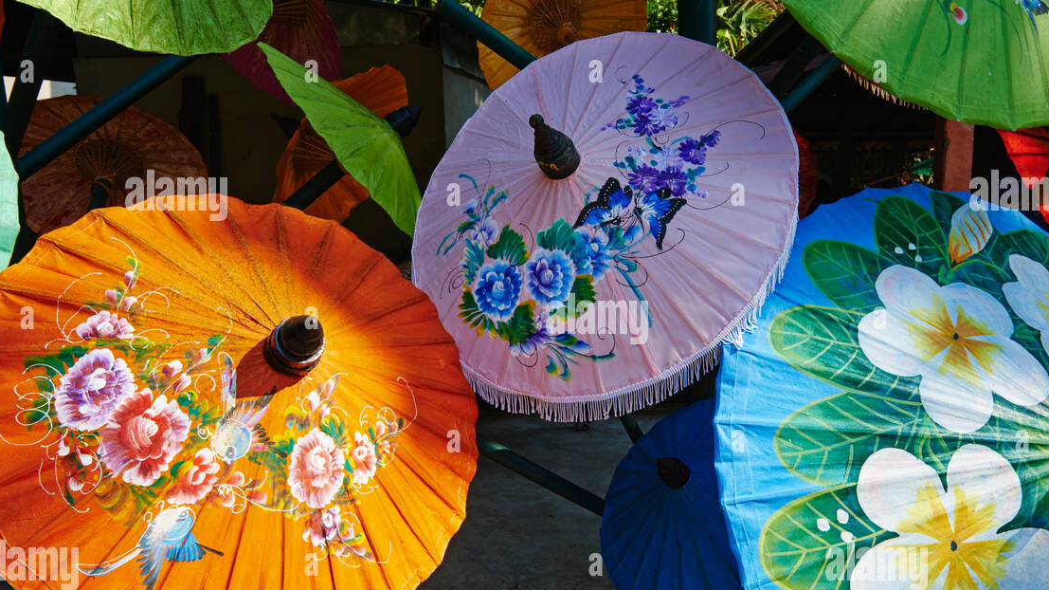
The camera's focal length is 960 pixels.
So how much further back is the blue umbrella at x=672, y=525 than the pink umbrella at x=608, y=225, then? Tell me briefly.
Looks like 0.44 m.

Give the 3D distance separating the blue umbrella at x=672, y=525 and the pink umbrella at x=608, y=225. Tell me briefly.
Best guess: 0.87 m.

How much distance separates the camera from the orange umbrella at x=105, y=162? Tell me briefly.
Maybe 3.10 m.

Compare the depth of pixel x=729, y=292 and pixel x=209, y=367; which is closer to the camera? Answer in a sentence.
Pixel x=209, y=367 is in front.

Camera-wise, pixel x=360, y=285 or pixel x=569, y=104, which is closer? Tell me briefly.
Pixel x=360, y=285, I think.

